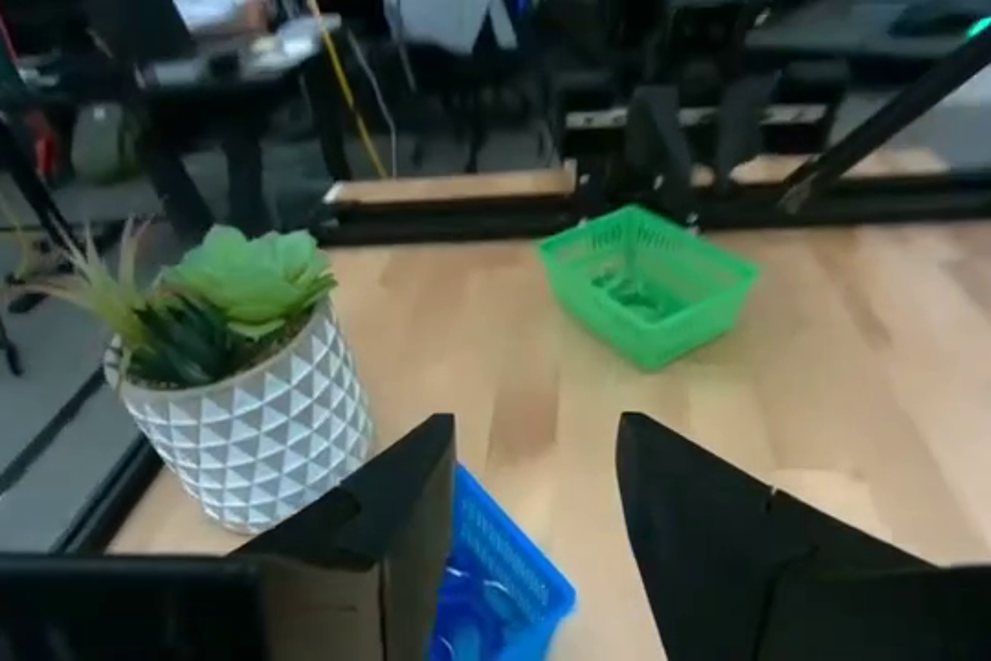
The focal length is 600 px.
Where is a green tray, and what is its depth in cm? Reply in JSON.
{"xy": [674, 329], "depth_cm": 42.6}
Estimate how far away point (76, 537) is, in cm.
37.9
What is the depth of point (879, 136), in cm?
51.7
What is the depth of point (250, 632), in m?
0.035
